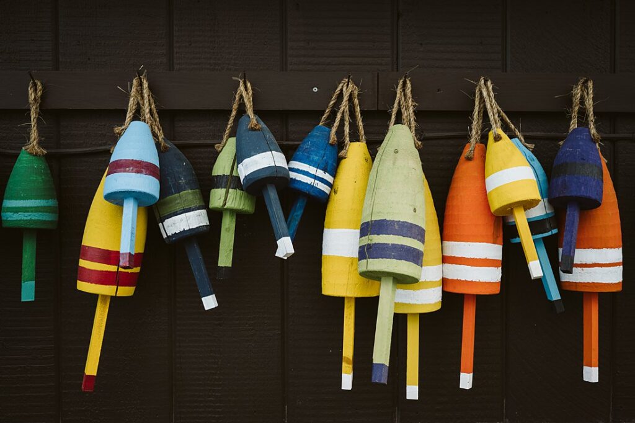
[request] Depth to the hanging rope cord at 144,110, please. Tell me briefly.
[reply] 1.52m from the camera.
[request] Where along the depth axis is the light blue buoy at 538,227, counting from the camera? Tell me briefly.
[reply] Roughly 1.47m.
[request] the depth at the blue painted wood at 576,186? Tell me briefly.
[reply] About 1.43m.
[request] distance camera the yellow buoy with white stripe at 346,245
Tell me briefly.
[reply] It's about 1.46m away.
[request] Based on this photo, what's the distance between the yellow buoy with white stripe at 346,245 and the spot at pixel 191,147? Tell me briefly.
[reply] Just about 0.39m.
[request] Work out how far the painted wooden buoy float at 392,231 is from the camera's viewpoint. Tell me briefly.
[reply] 1.35m or so.
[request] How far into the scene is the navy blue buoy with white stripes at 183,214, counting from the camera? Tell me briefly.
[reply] Roughly 1.44m from the viewpoint.
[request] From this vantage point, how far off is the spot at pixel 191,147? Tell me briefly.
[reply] Approximately 1.60m.
